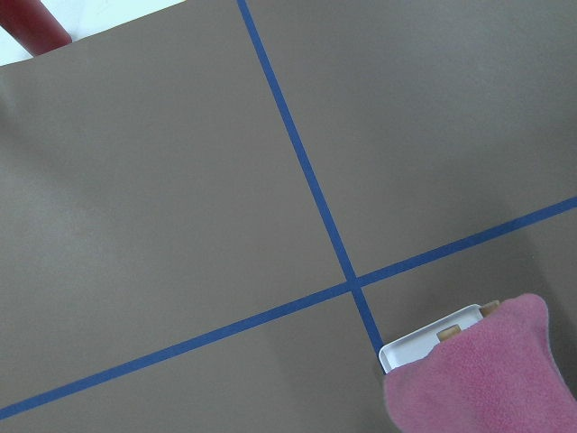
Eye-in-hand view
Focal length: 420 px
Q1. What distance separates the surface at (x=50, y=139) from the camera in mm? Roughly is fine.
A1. 487

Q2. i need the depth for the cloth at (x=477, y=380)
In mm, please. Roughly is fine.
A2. 248

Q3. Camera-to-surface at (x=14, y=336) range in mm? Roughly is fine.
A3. 423

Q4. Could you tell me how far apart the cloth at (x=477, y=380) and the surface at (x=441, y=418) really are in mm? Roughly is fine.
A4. 44

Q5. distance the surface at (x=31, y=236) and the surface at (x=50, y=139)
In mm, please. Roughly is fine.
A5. 117

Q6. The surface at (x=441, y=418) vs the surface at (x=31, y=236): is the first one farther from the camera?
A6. No

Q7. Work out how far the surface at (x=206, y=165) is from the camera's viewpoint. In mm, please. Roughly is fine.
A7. 457

